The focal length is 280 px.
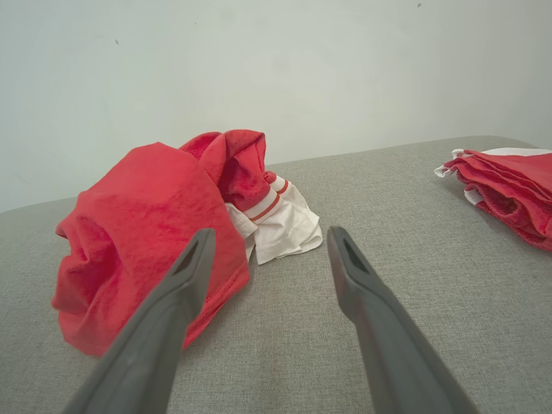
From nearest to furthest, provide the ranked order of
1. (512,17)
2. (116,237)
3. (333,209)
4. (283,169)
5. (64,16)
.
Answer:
(116,237) < (333,209) < (283,169) < (512,17) < (64,16)

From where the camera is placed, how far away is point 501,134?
0.582 m

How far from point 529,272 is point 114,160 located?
0.760 m

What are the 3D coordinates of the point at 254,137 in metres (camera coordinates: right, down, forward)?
(-0.017, -0.058, 0.241)

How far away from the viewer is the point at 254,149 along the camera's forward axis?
0.787ft

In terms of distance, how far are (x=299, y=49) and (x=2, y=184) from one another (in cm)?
81.7

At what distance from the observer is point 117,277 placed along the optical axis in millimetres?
178

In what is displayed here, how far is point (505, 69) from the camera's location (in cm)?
53.0

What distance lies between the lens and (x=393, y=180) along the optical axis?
33.9cm

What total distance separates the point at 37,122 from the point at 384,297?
2.750 ft

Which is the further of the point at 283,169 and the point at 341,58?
the point at 341,58

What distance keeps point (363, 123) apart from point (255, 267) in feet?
1.518

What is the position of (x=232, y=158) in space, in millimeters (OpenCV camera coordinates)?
(-36, -41, 243)

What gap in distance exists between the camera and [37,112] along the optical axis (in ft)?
2.094

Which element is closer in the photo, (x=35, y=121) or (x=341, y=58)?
(x=341, y=58)

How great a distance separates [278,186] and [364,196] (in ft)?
0.408

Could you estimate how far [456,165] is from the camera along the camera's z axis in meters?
0.279

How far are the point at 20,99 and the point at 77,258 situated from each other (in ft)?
2.254

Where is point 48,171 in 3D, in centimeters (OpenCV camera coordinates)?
(-56.3, -8.9, 70.1)

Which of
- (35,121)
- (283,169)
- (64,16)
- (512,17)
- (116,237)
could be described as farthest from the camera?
(35,121)

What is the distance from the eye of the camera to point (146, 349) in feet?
0.199

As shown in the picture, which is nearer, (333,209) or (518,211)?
(518,211)

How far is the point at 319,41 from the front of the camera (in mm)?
541
